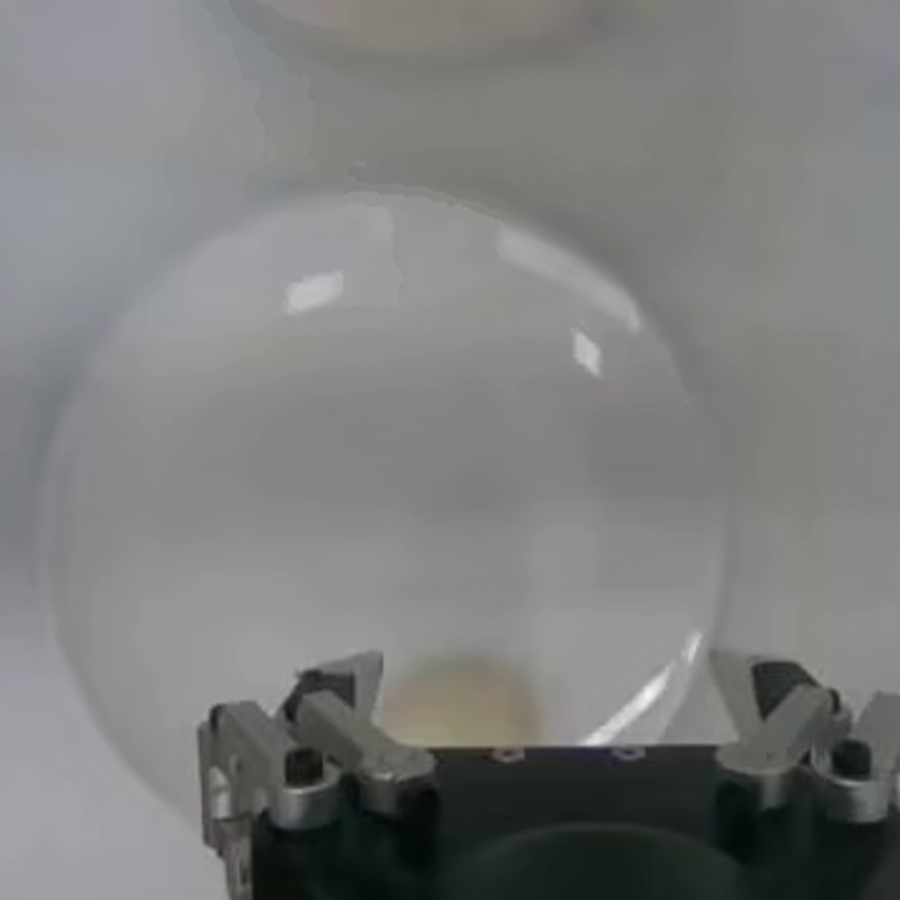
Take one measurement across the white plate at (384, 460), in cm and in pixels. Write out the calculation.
Physical span ~ 31.8 cm
Edge pixels: (43, 538), (707, 431)
Apparent span = sqrt((707 - 43)**2 + (538 - 431)**2) = 673 px
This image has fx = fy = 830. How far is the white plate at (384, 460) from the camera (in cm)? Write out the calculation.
Depth = focal length * physical span / apparent span = 830 * 31.8 / 673 = 39.2 cm
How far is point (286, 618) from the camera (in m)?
0.388
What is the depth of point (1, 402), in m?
0.367
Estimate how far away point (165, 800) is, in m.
0.362
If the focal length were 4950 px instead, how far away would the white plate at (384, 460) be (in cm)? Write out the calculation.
Depth = focal length * physical span / apparent span = 4950 * 31.8 / 673 = 233.9 cm
